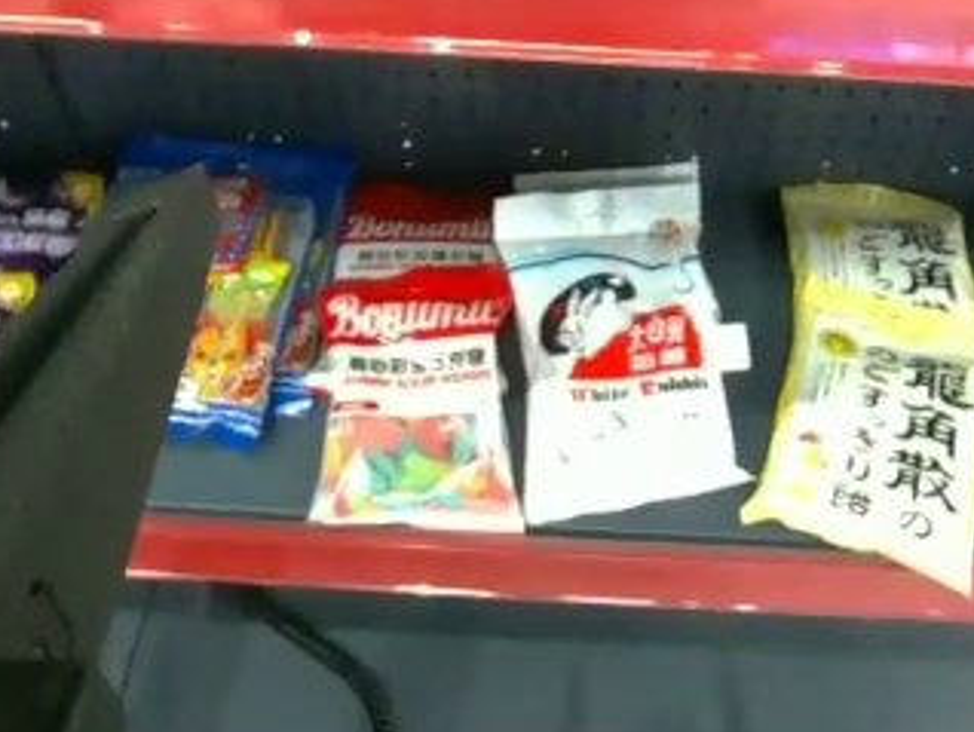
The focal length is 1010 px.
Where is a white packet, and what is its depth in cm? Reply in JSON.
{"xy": [629, 344], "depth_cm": 64.5}
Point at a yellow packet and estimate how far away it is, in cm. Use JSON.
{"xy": [874, 237], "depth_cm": 73.6}
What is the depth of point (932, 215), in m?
0.755
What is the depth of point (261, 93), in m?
0.734
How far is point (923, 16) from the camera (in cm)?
28.8
